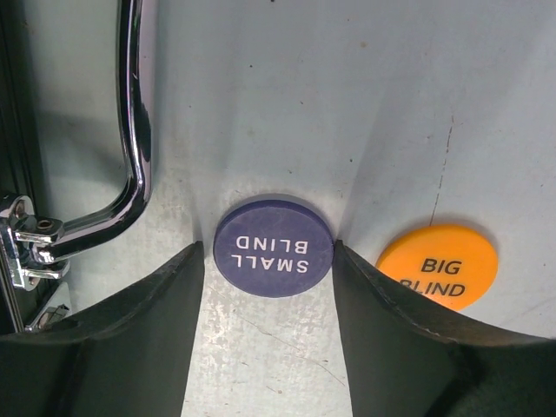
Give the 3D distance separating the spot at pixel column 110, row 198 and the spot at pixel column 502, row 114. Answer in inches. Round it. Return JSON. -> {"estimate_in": 5}
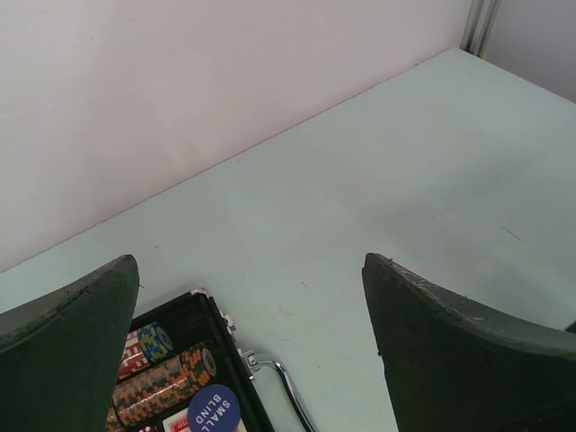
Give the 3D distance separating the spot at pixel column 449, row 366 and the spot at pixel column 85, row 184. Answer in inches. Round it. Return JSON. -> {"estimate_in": 19}
